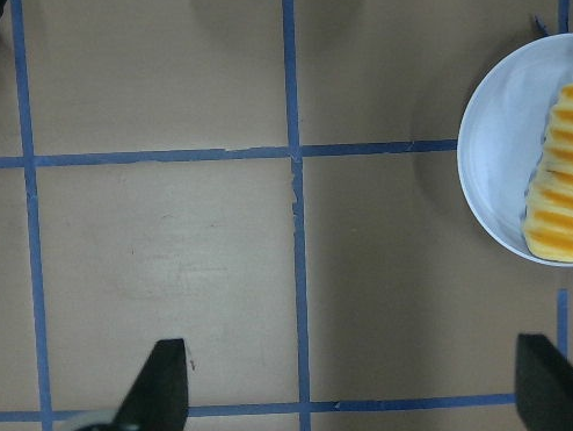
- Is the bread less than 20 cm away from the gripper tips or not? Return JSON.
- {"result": false}
